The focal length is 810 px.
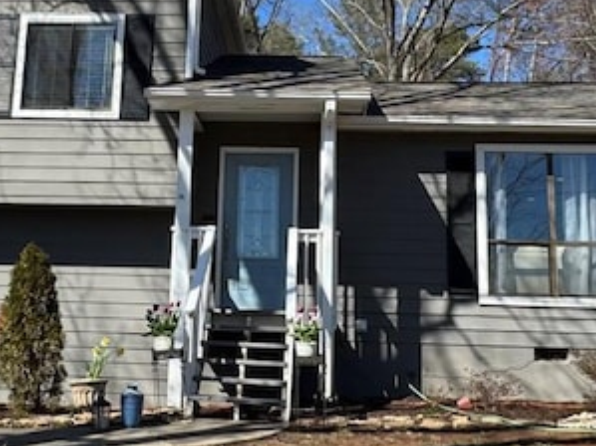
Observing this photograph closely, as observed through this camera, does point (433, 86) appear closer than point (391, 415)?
No

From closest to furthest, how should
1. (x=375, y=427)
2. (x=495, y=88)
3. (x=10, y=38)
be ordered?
(x=375, y=427)
(x=10, y=38)
(x=495, y=88)

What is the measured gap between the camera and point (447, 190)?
9.17 m

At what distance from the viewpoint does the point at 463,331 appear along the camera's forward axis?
903 centimetres

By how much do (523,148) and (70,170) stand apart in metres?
4.98

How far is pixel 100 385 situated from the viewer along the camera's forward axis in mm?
7647

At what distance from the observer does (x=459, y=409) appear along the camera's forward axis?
8.47 m

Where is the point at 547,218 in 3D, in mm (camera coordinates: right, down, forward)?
(2698, -73, 9154)

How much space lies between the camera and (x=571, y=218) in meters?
9.15

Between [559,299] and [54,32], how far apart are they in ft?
20.5

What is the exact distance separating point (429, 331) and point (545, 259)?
1.48m

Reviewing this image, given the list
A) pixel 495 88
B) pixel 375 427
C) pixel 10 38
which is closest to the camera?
pixel 375 427

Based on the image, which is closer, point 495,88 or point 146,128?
point 146,128

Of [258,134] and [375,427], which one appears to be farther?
[258,134]

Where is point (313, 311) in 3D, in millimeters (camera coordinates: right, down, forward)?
(152, 908, 8598)

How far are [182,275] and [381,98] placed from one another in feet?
11.0

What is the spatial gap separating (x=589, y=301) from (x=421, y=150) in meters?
2.37

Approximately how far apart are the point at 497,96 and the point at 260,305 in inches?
153

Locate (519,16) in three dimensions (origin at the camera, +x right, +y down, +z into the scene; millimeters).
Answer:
(5835, -5491, 21744)

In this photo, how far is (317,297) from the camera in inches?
327

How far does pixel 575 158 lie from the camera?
921 cm

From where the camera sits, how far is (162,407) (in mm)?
8675

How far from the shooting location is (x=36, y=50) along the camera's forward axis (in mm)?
8794
